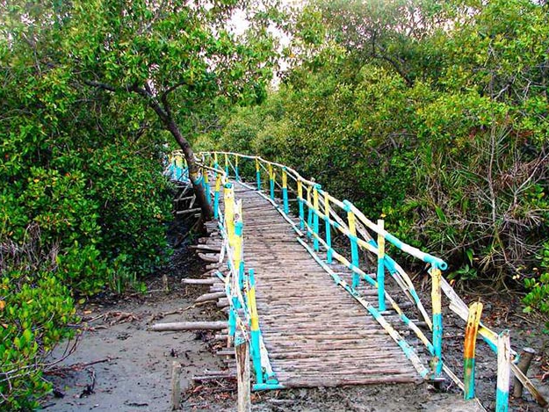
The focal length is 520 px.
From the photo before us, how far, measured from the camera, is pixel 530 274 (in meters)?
8.15

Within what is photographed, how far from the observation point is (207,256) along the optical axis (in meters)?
8.97

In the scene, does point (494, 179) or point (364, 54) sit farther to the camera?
point (364, 54)

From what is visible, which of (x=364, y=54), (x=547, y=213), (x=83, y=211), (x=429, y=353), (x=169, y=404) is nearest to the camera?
(x=429, y=353)

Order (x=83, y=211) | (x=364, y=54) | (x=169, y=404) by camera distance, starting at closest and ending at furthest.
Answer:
(x=169, y=404)
(x=83, y=211)
(x=364, y=54)

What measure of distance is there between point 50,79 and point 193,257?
21.7 ft

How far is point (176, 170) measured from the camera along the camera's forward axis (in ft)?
66.4

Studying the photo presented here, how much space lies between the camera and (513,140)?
325 inches

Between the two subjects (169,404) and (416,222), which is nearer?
(169,404)

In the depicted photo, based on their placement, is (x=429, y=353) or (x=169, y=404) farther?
(x=169, y=404)

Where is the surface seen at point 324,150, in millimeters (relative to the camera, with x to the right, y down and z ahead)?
(1237, -1363, 12665)

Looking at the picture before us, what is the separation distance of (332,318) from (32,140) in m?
6.07

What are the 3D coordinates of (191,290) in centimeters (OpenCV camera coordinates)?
(-175, 178, 1098)

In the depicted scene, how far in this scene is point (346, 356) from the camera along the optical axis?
4874 millimetres

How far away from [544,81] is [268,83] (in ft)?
15.9

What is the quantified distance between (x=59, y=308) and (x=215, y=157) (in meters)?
11.5

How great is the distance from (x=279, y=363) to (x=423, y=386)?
4.34 ft

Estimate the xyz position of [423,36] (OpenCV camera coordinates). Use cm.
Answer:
(327, -371, 1113)

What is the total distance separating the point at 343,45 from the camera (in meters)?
11.4

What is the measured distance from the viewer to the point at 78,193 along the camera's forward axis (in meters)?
9.16

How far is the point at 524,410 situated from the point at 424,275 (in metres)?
4.55

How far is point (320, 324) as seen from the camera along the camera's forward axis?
5615 millimetres

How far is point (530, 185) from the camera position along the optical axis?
25.9 feet
